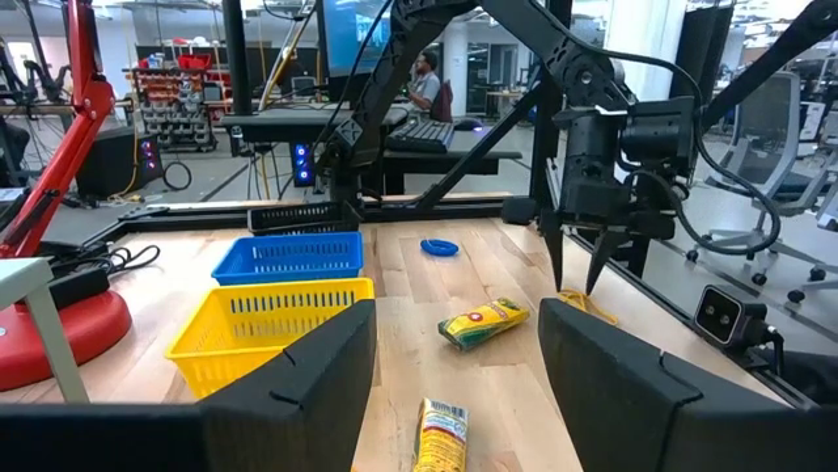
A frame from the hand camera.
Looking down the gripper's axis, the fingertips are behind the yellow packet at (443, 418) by 132 millimeters.
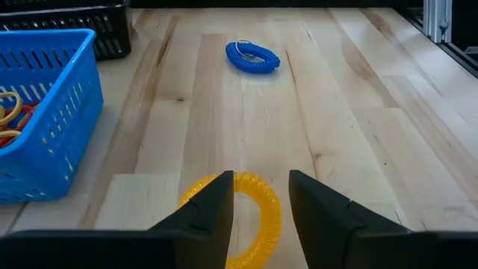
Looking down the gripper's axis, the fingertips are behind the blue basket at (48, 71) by 87 millimeters.
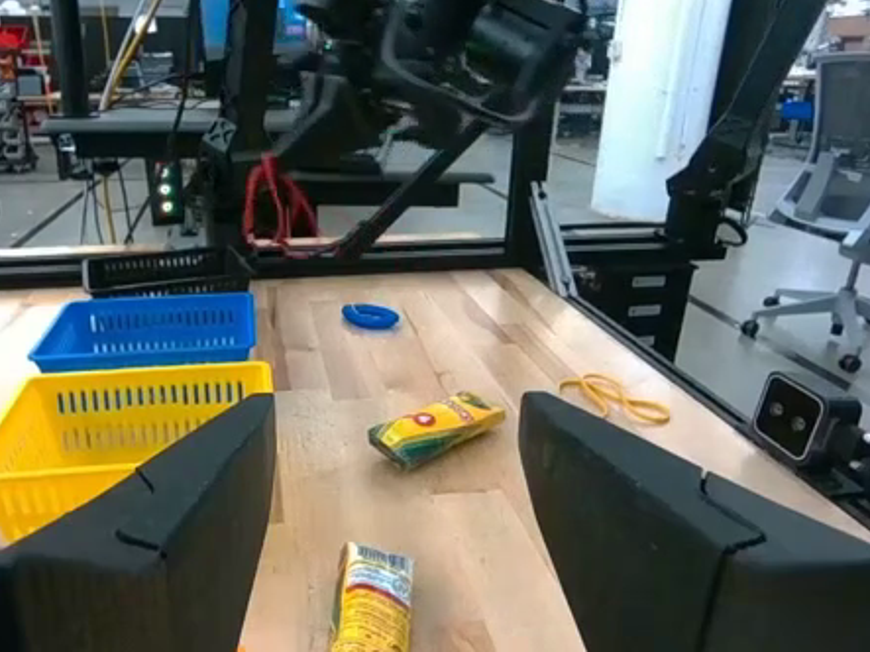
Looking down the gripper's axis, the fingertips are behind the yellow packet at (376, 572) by 132 millimeters.
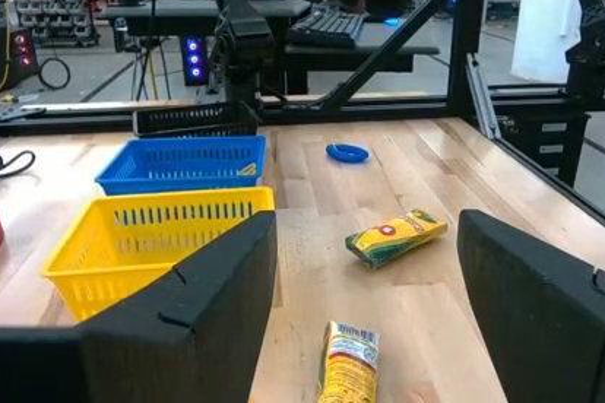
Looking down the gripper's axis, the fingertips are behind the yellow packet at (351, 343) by 132 millimeters.
